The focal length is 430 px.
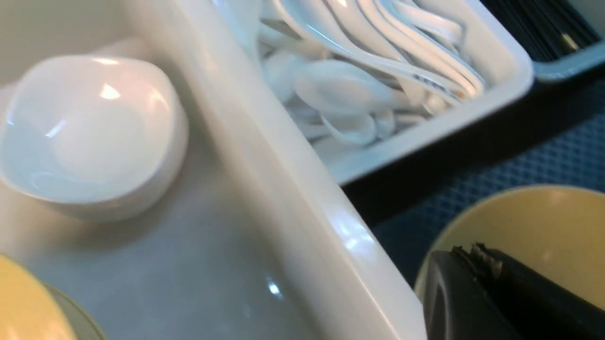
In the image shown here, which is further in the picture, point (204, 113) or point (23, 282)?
point (204, 113)

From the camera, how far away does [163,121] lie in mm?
330

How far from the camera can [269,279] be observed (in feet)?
1.13

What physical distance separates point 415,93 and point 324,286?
168 millimetres

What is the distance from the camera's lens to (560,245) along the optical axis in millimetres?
314

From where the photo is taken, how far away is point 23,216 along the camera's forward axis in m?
0.37

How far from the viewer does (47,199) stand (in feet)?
0.96

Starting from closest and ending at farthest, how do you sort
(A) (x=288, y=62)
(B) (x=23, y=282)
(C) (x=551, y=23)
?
1. (B) (x=23, y=282)
2. (A) (x=288, y=62)
3. (C) (x=551, y=23)

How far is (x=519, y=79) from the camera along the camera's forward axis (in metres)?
0.32

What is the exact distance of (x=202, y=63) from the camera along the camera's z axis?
0.957 feet

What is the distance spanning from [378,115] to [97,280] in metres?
0.26

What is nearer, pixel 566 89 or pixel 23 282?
pixel 23 282

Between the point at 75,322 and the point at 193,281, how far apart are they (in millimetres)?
150

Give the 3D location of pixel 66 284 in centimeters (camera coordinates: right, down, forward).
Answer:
(-19.0, 8.7, 34.3)

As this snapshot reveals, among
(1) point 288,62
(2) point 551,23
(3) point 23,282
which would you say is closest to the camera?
(3) point 23,282

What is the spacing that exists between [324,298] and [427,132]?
138mm

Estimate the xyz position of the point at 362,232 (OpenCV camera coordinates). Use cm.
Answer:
(3.0, 3.0, 22.1)

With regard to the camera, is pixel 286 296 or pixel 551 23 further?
pixel 551 23

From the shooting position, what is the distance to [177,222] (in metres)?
0.37

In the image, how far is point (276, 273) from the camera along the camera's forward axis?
346mm

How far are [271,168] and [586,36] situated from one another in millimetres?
405

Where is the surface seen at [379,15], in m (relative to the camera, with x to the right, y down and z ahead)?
(0.061, -0.130, 0.348)

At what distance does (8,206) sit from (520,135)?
471mm
